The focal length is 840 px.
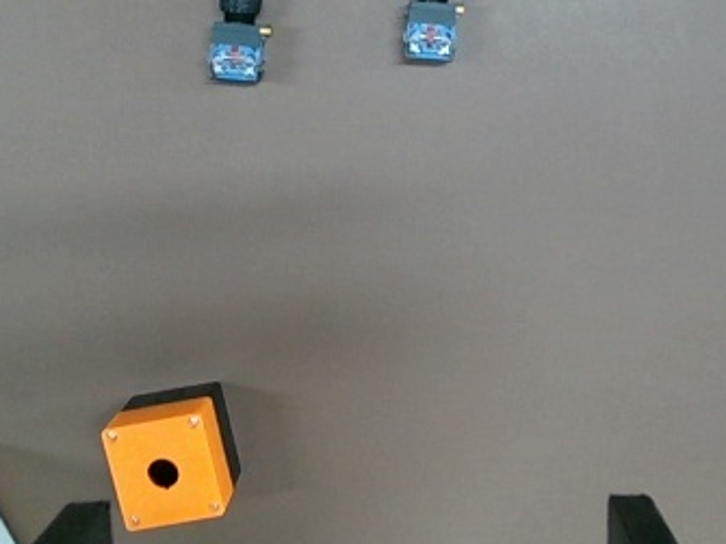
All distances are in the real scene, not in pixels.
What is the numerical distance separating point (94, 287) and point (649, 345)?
0.42 meters

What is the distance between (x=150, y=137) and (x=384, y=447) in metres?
0.30

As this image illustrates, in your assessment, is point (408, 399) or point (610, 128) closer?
point (610, 128)

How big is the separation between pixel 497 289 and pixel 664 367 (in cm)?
14.4

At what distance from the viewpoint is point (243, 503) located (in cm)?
68.7

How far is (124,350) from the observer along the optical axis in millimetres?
661

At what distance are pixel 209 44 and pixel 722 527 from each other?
54.8 cm

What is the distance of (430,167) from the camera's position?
61.2cm

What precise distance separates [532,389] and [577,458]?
6.9cm

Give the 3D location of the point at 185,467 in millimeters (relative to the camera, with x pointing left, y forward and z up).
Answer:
(124, 613, -137)

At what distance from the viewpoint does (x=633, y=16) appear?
576 millimetres

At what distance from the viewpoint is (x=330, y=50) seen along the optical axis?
595 millimetres

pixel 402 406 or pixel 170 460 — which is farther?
pixel 402 406

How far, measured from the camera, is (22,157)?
628 millimetres

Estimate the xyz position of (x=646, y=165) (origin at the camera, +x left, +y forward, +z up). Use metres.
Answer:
(-0.209, 0.602, 0.078)

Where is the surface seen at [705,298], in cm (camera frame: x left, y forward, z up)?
(-26.0, 62.4, -2.0)

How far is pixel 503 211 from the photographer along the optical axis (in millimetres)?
617

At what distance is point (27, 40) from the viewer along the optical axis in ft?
1.99

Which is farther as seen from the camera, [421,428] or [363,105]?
[421,428]

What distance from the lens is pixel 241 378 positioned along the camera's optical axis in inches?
26.03

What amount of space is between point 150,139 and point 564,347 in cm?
34.7
